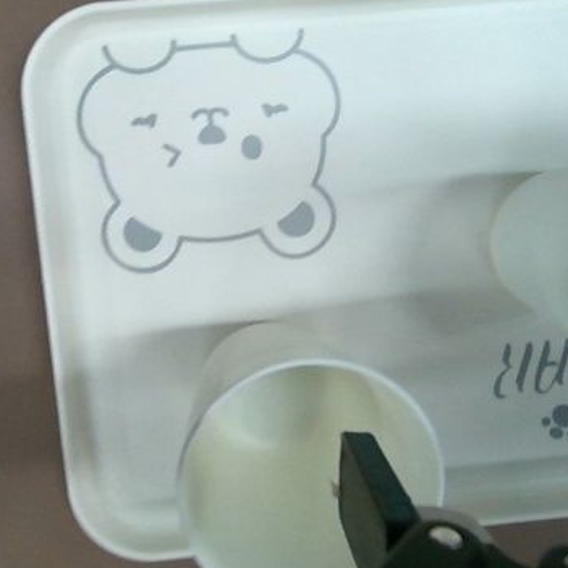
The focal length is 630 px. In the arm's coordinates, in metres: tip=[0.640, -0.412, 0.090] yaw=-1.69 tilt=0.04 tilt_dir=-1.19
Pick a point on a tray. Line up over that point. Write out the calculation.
Tray: pixel (298, 156)
Going straight down, the gripper lands at: (162, 366)
Offset right in the image ~ 0.055 m
Offset up in the image ~ 0.084 m
Image right, in the arm's axes = (cos(yaw), sin(yaw)) = (cos(-1.69), sin(-1.69)) = (-0.119, -0.993)
Image up, in the arm's axes = (-sin(yaw), cos(yaw)) = (0.993, -0.119)
Move = offset right * image right + offset up * image up = 0.055 * (-0.119, -0.993) + 0.084 * (0.993, -0.119) = (0.077, -0.065) m
Goal = tip + move = (0.640, -0.412) + (0.077, -0.065) = (0.717, -0.477) m
Length of the move = sqrt(0.077**2 + (-0.065)**2) = 0.101 m
Already lined up (within 0.02 m)? 0.101 >= 0.02, so no
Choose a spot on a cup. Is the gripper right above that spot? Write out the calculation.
Cup: pixel (277, 395)
Going straight down, the gripper lands at: (162, 366)
Offset right in the image ~ 0.047 m
Offset up in the image ~ -0.014 m
Image right, in the arm's axes = (cos(yaw), sin(yaw)) = (cos(-1.69), sin(-1.69)) = (-0.119, -0.993)
Image up, in the arm's axes = (-sin(yaw), cos(yaw)) = (0.993, -0.119)
Move = offset right * image right + offset up * image up = 0.047 * (-0.119, -0.993) + (-0.014) * (0.993, -0.119) = (-0.019, -0.045) m
Goal = tip + move = (0.640, -0.412) + (-0.019, -0.045) = (0.621, -0.457) m
Length of the move = sqrt((-0.019)**2 + (-0.045)**2) = 0.049 m
Lined up (within 0.02 m)? 0.049 >= 0.02, so no
